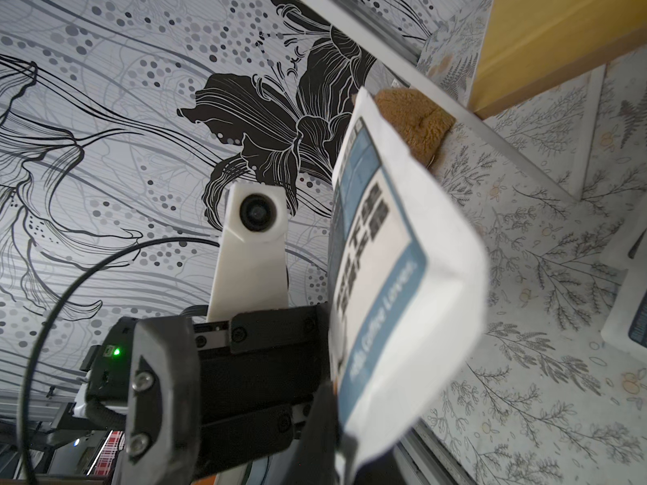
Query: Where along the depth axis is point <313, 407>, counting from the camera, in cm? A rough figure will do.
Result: Its depth is about 8 centimetres.
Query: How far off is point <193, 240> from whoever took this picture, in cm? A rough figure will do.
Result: The camera is 66 centimetres from point <193, 240>.
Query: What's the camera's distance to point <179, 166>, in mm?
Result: About 629 millimetres from the camera.
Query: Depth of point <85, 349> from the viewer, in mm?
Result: Around 620 millimetres.
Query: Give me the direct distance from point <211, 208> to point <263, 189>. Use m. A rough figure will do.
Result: Close to 0.54 metres.
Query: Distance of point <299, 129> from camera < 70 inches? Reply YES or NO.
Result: YES
